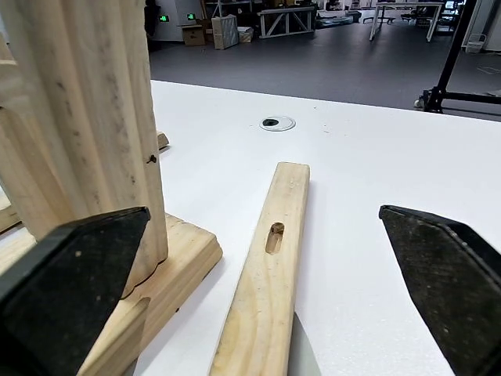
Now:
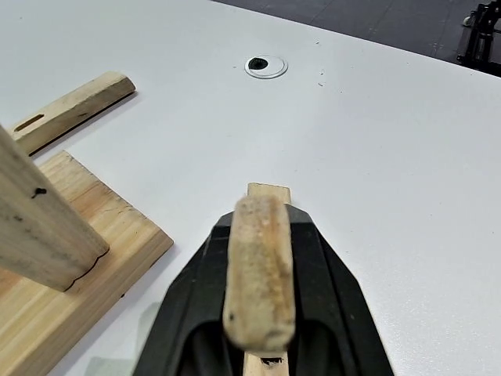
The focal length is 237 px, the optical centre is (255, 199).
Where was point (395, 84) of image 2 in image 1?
[387, 129]
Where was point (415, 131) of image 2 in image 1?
[416, 157]
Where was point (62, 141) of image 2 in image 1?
hidden
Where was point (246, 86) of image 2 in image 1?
[264, 137]
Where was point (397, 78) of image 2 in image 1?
[387, 125]
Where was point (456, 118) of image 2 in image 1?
[446, 146]
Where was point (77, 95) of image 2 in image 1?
hidden
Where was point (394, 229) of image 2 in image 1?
hidden
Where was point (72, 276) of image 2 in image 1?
[137, 277]
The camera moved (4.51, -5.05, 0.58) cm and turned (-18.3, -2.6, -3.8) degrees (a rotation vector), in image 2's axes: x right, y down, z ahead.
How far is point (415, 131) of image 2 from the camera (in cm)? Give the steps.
In image 1: (416, 157)
Lens distortion: small
With the camera's turn undone = (416, 157) rotated by (18.3, 2.6, 3.8) degrees = (457, 82)
Disparity in y = 82 − 131 = -49 px
Pixels from centre = 82 − 199 = -117 px
Depth = (focal length × move down − pixels from centre × move ahead) ÷ disparity = (237 × (-5.05) − (-117) × 0.58) ÷ (-49) = (-1196.85 − (-67.86)) ÷ (-49) = -1128.99 ÷ (-49) = 23.0 cm
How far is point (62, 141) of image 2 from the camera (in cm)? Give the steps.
In image 1: hidden, so can't triangulate
Estimated depth ≈ 24.7 cm
